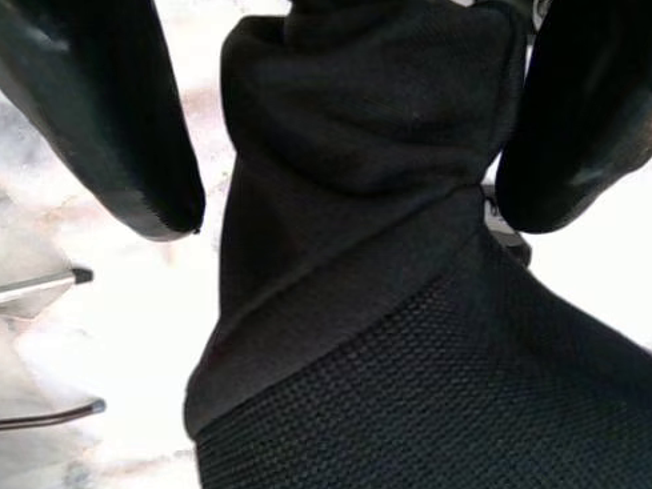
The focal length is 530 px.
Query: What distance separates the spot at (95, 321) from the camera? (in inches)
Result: Approx. 36 in
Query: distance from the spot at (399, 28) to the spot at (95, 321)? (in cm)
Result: Approx. 96 cm
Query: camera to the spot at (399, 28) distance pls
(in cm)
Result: Approx. 8 cm
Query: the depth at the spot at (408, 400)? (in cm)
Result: Approx. 7 cm
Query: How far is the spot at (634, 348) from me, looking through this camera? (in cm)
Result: Approx. 9 cm
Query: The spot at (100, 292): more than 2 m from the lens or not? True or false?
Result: False
